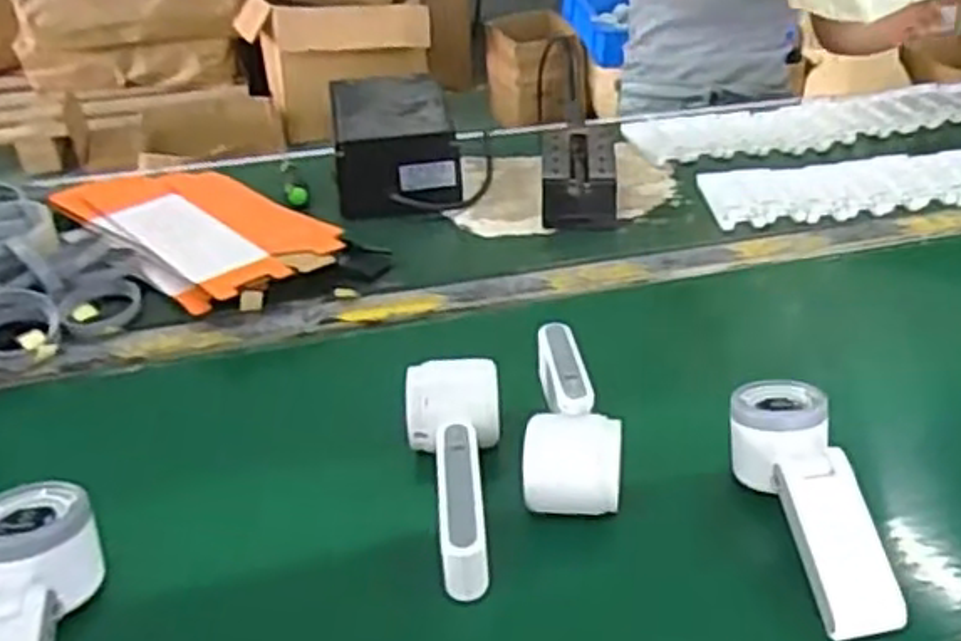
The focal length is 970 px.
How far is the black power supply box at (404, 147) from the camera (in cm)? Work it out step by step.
Opposite edges: (395, 76), (395, 215)
Physical span ≈ 13.4 cm
Span in pixels = 215 - 76 = 139 px
Depth = focal length × physical span / span in pixels = 970 × 13.4 / 139 = 93.5 cm
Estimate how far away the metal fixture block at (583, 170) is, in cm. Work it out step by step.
Opposite edges: (579, 125), (579, 228)
Physical span ≈ 9.5 cm
Span in pixels = 228 - 125 = 103 px
Depth = focal length × physical span / span in pixels = 970 × 9.5 / 103 = 89.5 cm
